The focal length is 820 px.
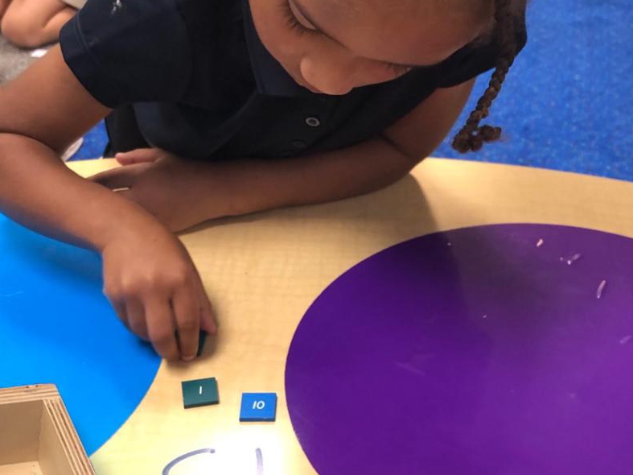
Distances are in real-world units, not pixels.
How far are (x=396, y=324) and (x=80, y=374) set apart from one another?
207 mm

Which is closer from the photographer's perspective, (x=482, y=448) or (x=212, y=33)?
(x=482, y=448)

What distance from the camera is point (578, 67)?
1600 mm

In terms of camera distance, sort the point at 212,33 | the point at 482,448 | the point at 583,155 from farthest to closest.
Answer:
the point at 583,155 → the point at 212,33 → the point at 482,448

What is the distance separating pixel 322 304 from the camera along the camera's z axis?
0.56 metres

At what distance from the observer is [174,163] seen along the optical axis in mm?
663

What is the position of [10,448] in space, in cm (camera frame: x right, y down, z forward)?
(-16, 11, 43)

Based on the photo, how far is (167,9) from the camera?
551 millimetres

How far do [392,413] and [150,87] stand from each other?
281 mm

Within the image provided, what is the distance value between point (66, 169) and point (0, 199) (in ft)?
0.18

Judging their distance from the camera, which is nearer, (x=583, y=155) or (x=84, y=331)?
(x=84, y=331)

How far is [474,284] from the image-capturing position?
0.59 metres

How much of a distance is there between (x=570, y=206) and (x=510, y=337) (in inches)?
6.5

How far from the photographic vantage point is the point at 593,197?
68cm

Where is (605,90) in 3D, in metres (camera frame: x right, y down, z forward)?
(0.53, -0.27, 1.54)

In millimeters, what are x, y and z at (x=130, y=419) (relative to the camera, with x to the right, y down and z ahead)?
(-109, 107, 477)

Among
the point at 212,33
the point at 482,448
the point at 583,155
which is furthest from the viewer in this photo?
the point at 583,155

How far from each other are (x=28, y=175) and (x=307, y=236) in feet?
0.68

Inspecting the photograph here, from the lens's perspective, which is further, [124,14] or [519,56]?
[519,56]

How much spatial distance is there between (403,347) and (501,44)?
0.20 m

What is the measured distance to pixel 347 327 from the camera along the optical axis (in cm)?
55

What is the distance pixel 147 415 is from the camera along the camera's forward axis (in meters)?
0.48

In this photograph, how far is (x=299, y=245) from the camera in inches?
24.1
